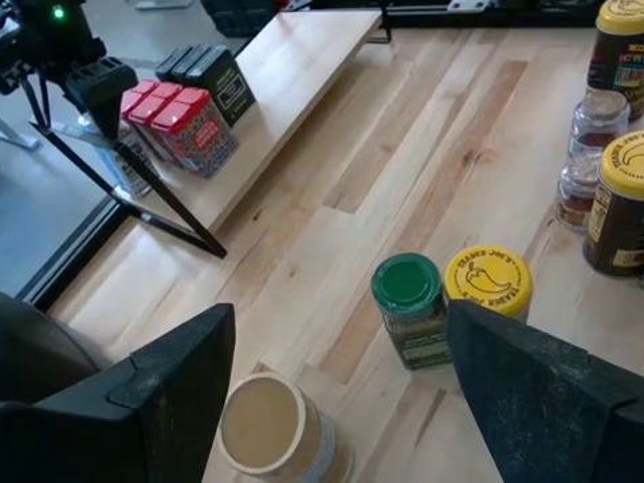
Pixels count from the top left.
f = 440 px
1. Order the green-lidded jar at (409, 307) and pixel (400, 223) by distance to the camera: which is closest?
the green-lidded jar at (409, 307)
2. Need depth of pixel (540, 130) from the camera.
about 17.9 in
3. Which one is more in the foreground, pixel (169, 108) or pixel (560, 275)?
pixel (560, 275)
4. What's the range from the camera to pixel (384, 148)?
about 20.2 in
